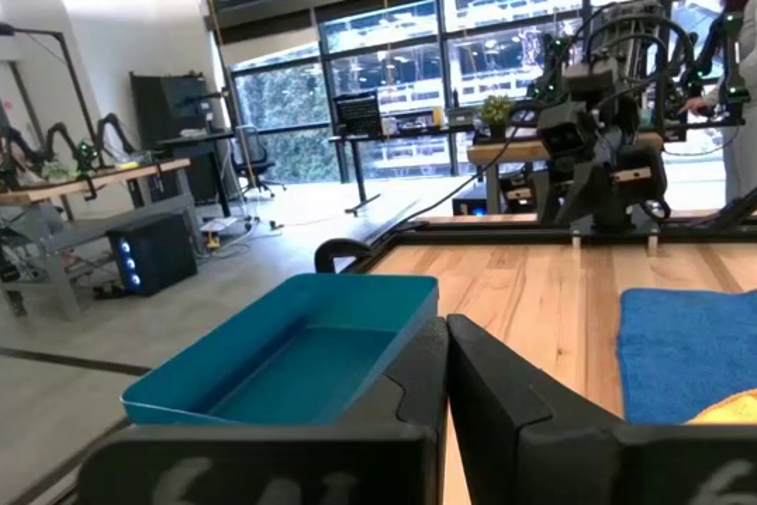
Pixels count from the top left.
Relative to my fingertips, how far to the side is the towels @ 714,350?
Probably 0.271 m right.

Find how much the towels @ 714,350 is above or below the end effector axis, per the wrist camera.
0.163 m down in the wrist view.

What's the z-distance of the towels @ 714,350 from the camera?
Its depth is about 0.406 m.

